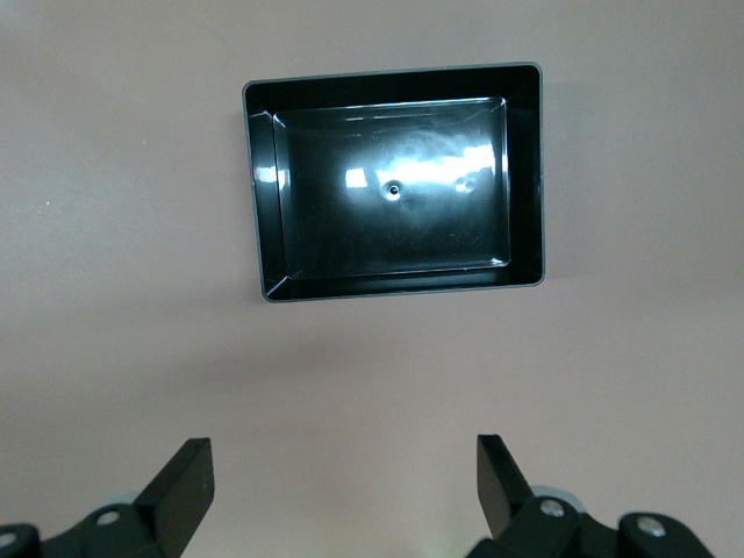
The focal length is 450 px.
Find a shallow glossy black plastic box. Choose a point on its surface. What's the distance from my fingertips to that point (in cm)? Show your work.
Where the fingertips would meet: at (345, 444), depth ≈ 16.4 cm
Shallow glossy black plastic box: at (399, 179), depth ≈ 58.2 cm
Forward = object depth - fingertip depth = 58.2 - 16.4 = 41.8 cm
Right of the fingertips ≈ 4.2 cm
Down from the fingertips ≈ -19.1 cm
Distance = sqrt(forward^2 + right^2 + down^2) = sqrt(41.8^2 + 4.2^2 + (-19.1)^2) = 46.1 cm
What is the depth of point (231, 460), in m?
0.646
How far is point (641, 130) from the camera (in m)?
0.569
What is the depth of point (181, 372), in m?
0.625
